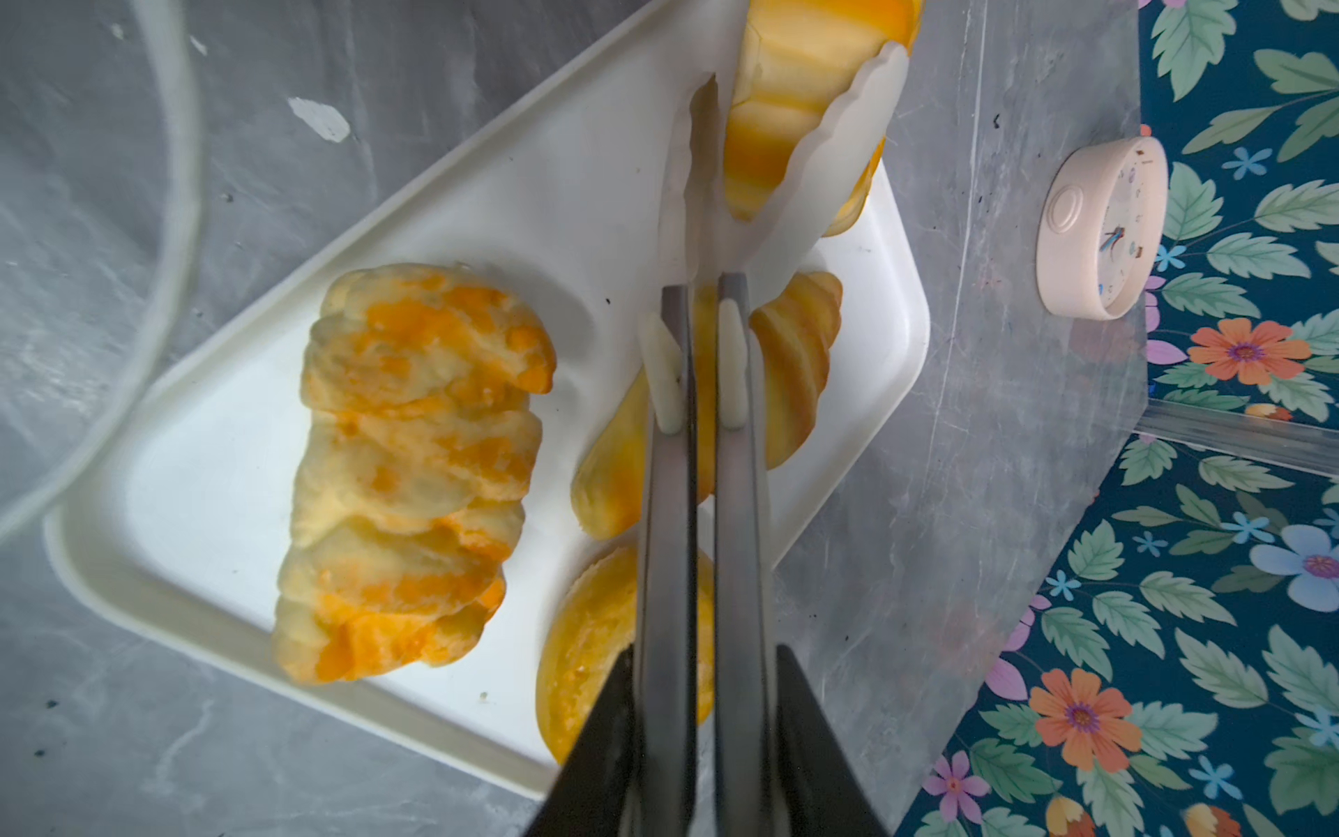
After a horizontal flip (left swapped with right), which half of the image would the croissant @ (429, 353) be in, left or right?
Right.

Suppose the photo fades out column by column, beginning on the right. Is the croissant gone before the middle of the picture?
No.

